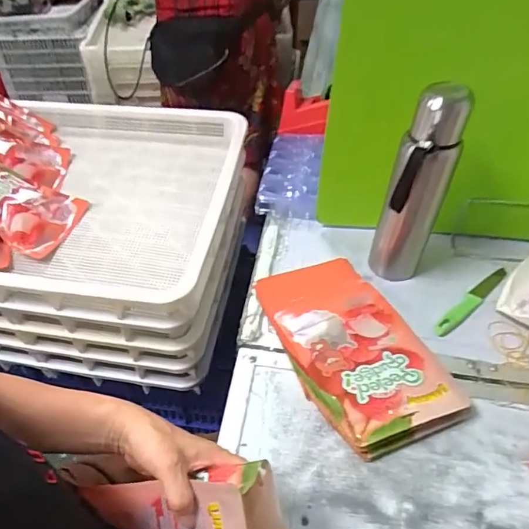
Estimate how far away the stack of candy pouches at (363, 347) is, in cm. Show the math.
Opposite edges: (280, 273), (419, 439)
Actual size across the view ~ 30.1 cm
Size in the image = sqrt((419 - 280)**2 + (439 - 273)**2) = 217 px
Focal length ~ 460 px
Depth = focal length * actual size / size in the image = 460 * 30.1 / 217 = 63.8 cm
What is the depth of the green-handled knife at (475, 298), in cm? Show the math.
Opposite edges: (436, 335), (506, 269)
Actual size across the view ~ 14.4 cm
Size in the image = sqrt((506 - 436)**2 + (335 - 269)**2) = 96 px
Depth = focal length * actual size / size in the image = 460 * 14.4 / 96 = 69.0 cm
